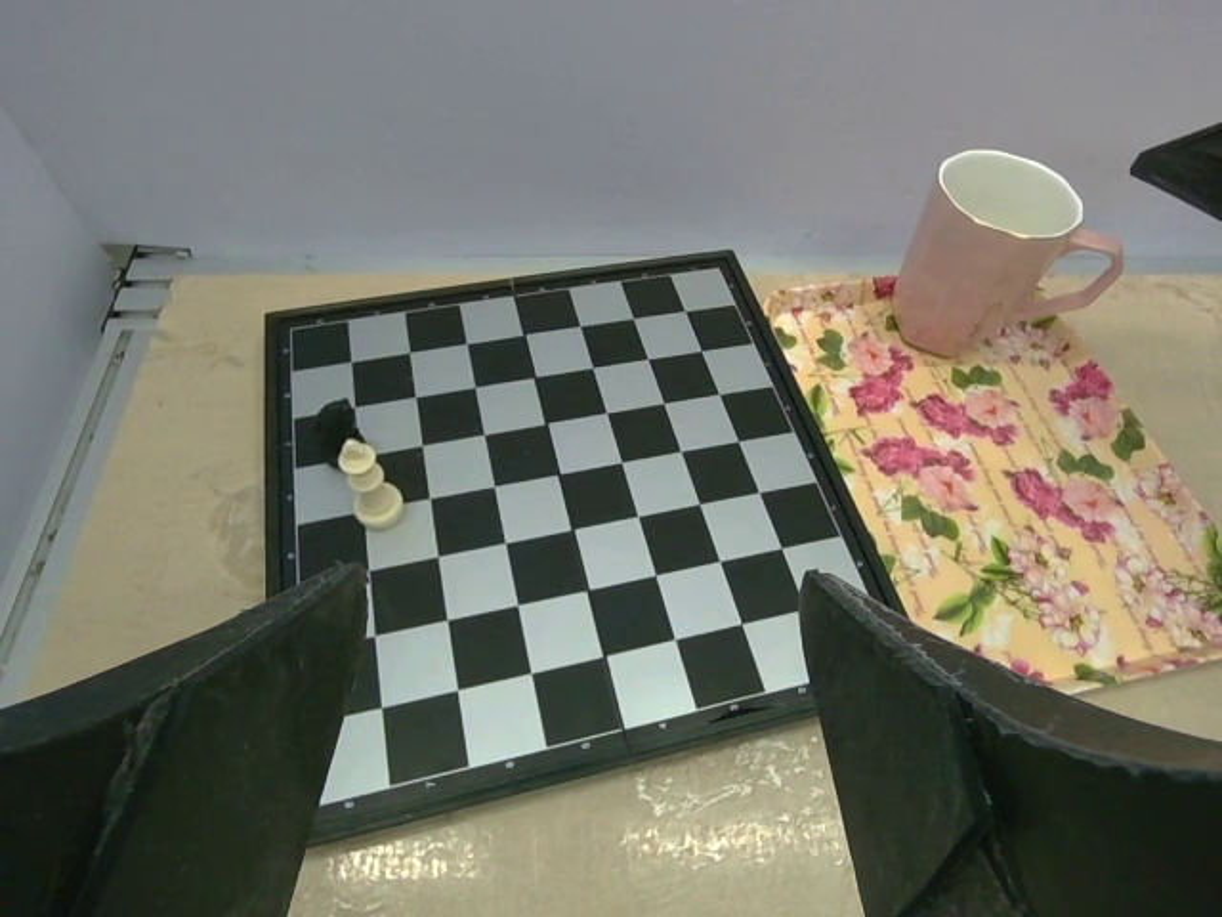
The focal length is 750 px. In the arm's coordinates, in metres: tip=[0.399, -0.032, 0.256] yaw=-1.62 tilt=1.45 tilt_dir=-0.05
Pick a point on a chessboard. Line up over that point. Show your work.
Chessboard: at (554, 516)
Where the gripper would land: (583, 811)
Offset right in the image ≈ -0.019 m
Offset up in the image ≈ 0.142 m
Image right, in the arm's axes = (cos(yaw), sin(yaw)) = (cos(-1.62), sin(-1.62)) = (-0.049, -0.999)
Image up, in the arm's axes = (-sin(yaw), cos(yaw)) = (0.999, -0.049)
Move = offset right * image right + offset up * image up = -0.019 * (-0.049, -0.999) + 0.142 * (0.999, -0.049) = (0.143, 0.012) m
Goal = tip + move = (0.399, -0.032) + (0.143, 0.012) = (0.542, -0.020) m
Distance to move = sqrt(0.143^2 + 0.012^2) = 0.144 m
Lined up before moving (within 0.02 m)? 0.144 >= 0.02, so no
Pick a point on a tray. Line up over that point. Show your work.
Tray: at (993, 501)
Where the gripper would land: (583, 811)
Offset right in the image ≈ 0.242 m
Offset up in the image ≈ 0.170 m
Image right, in the arm's axes = (cos(yaw), sin(yaw)) = (cos(-1.62), sin(-1.62)) = (-0.049, -0.999)
Image up, in the arm's axes = (-sin(yaw), cos(yaw)) = (0.999, -0.049)
Move = offset right * image right + offset up * image up = 0.242 * (-0.049, -0.999) + 0.170 * (0.999, -0.049) = (0.158, -0.250) m
Goal = tip + move = (0.399, -0.032) + (0.158, -0.250) = (0.557, -0.282) m
Distance to move = sqrt(0.158^2 + (-0.250)^2) = 0.296 m
Lined up before moving (within 0.02 m)? 0.296 >= 0.02, so no
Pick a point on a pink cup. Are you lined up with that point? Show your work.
Pink cup: at (974, 268)
Where the gripper would land: (583, 811)
Offset right in the image ≈ 0.223 m
Offset up in the image ≈ 0.277 m
Image right, in the arm's axes = (cos(yaw), sin(yaw)) = (cos(-1.62), sin(-1.62)) = (-0.049, -0.999)
Image up, in the arm's axes = (-sin(yaw), cos(yaw)) = (0.999, -0.049)
Move = offset right * image right + offset up * image up = 0.223 * (-0.049, -0.999) + 0.277 * (0.999, -0.049) = (0.266, -0.236) m
Goal = tip + move = (0.399, -0.032) + (0.266, -0.236) = (0.665, -0.268) m
Distance to move = sqrt(0.266^2 + (-0.236)^2) = 0.356 m
Lined up (within 0.02 m)? 0.356 >= 0.02, so no
